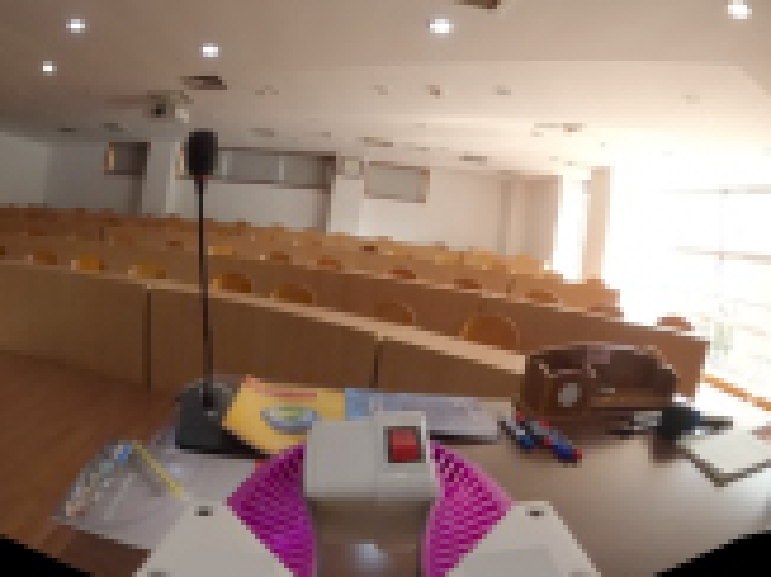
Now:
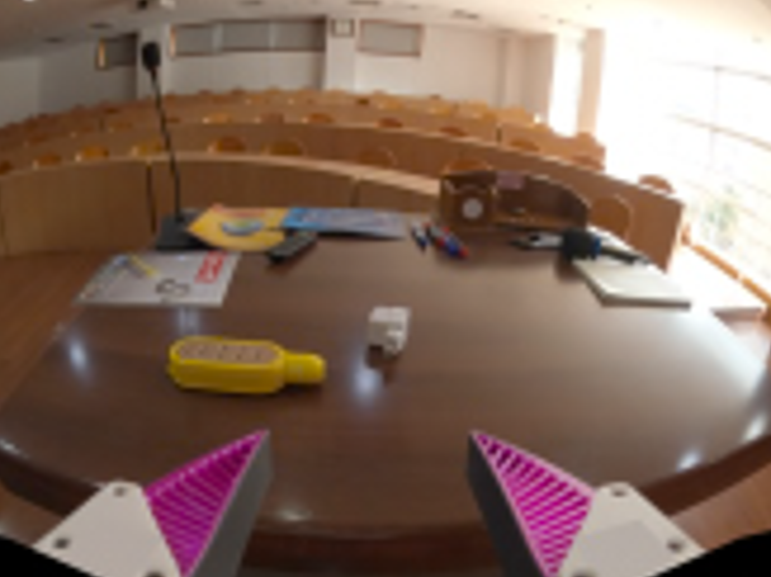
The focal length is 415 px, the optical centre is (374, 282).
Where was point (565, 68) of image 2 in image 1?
[569, 211]
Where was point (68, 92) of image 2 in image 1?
[73, 190]
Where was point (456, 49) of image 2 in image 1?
[461, 195]
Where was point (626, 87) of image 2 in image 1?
[631, 225]
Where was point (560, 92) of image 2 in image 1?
[564, 236]
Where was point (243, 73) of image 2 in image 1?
[248, 206]
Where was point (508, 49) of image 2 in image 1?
[512, 194]
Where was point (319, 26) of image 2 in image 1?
[327, 164]
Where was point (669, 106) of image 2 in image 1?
[674, 239]
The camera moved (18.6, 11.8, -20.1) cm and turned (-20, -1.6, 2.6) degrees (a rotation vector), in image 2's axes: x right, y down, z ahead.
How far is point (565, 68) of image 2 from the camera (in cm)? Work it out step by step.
In image 1: (569, 211)
Lens distortion: too large to triangulate
Depth: about 565.9 cm
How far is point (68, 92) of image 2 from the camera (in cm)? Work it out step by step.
In image 1: (73, 190)
Lens distortion: too large to triangulate
Depth: about 591.8 cm
